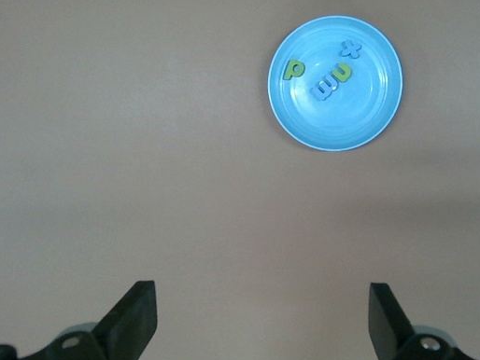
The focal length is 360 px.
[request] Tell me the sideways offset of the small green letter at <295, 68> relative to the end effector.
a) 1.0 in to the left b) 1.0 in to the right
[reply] b
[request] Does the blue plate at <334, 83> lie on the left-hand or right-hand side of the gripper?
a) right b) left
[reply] a
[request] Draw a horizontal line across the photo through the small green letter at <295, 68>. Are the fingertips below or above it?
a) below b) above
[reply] a
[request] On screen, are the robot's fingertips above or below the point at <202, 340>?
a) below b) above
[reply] b
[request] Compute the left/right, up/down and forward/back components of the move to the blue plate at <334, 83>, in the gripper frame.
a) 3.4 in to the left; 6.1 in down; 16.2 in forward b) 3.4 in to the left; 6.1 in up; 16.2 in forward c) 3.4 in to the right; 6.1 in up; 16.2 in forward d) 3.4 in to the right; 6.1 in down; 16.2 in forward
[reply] c
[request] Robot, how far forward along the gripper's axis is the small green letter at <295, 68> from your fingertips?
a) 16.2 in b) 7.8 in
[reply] a
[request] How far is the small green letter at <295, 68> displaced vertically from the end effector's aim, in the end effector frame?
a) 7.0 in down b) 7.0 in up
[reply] b
